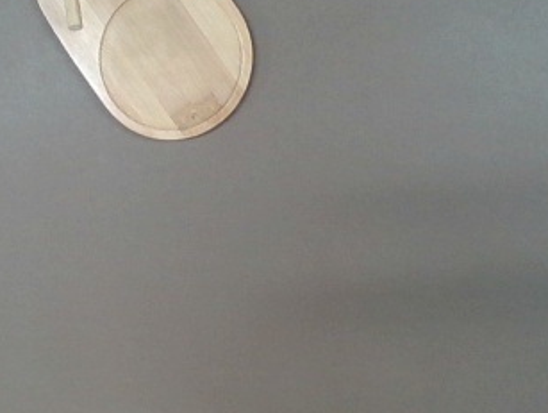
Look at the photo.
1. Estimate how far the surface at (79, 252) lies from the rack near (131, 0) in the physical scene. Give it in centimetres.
Approximately 22.1 centimetres
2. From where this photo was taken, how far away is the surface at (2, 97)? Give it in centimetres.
Approximately 58.1 centimetres
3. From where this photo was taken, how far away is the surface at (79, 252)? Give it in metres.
Approximately 0.604 metres
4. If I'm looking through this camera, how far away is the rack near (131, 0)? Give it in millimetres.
Approximately 572 millimetres
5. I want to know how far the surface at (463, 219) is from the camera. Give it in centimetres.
Approximately 62.9 centimetres
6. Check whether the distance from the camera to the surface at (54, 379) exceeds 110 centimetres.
No
